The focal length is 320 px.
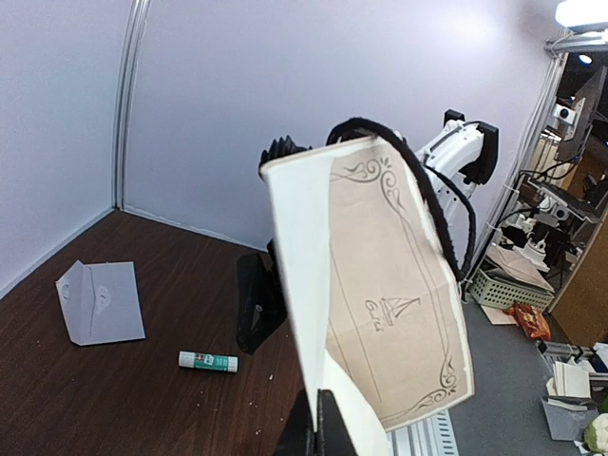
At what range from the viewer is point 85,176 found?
633 mm

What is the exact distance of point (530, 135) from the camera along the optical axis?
0.638m

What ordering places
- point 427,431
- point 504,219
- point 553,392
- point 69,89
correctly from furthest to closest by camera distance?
1. point 504,219
2. point 553,392
3. point 69,89
4. point 427,431

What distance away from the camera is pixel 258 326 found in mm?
230

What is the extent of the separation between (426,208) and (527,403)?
2.041 feet

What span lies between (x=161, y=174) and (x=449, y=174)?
2.308 ft

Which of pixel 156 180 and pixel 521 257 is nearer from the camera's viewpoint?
pixel 156 180

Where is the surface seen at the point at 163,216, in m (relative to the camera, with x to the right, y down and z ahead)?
(-0.414, -0.061, 0.827)

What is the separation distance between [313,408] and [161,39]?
2.784 ft

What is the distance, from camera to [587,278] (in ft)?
6.881

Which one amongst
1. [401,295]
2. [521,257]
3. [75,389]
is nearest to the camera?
[401,295]

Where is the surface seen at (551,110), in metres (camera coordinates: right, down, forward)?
(0.597, -0.318, 0.603)

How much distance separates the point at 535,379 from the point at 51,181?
116.3 centimetres

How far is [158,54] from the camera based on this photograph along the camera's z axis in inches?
25.24

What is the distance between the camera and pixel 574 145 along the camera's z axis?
540 millimetres

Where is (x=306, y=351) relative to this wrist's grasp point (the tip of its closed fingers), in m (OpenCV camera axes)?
(-0.003, -0.021, -0.007)

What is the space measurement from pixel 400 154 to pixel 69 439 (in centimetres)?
47.1

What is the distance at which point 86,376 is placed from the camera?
352 mm

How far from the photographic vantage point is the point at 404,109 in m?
0.665

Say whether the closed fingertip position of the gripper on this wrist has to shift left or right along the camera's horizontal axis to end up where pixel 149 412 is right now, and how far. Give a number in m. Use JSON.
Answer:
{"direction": "left", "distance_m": 0.219}

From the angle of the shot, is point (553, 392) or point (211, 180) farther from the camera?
point (211, 180)

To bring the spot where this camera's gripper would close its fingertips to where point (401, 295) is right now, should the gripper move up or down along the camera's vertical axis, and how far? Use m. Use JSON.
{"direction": "up", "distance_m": 0.021}

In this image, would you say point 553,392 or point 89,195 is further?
point 89,195

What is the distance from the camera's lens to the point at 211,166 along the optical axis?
2.497ft

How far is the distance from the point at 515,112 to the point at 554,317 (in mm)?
2694

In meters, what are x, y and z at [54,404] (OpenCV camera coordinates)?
(-0.347, 0.224, 0.293)

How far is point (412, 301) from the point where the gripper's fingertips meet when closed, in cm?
9.3
